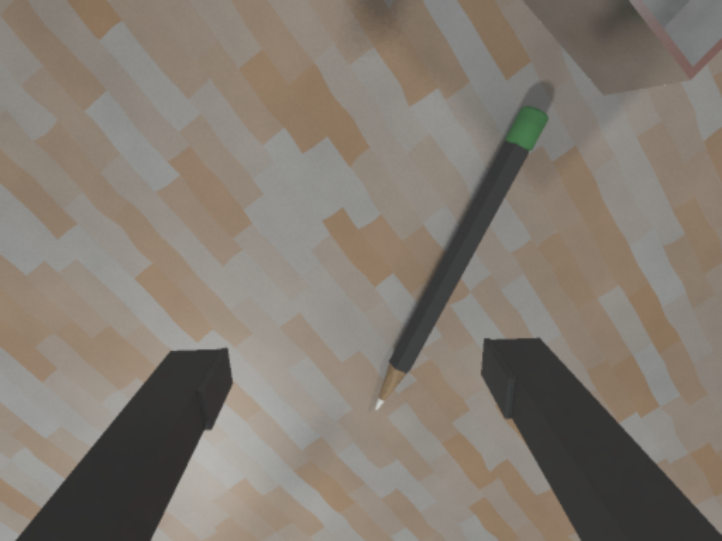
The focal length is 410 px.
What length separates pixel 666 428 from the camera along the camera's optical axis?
19.7 cm

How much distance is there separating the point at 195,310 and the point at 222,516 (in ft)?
0.356

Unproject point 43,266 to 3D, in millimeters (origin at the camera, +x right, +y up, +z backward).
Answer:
(-123, 1, -158)

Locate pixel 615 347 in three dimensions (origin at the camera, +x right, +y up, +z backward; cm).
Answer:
(11.3, -3.4, -18.2)

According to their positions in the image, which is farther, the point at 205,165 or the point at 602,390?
the point at 602,390

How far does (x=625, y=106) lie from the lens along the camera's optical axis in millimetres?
151

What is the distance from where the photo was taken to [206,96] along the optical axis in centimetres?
14.3

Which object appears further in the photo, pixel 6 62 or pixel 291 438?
pixel 291 438

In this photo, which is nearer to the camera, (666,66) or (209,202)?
(666,66)

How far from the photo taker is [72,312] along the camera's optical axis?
164 millimetres

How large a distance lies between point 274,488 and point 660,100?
0.757 feet

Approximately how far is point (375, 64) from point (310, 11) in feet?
0.088

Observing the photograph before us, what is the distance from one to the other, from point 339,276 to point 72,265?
10.3 centimetres

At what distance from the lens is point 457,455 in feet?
0.642

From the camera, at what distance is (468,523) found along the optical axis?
0.685ft

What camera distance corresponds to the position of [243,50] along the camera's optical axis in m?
0.139

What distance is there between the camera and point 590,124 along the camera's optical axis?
0.153 m
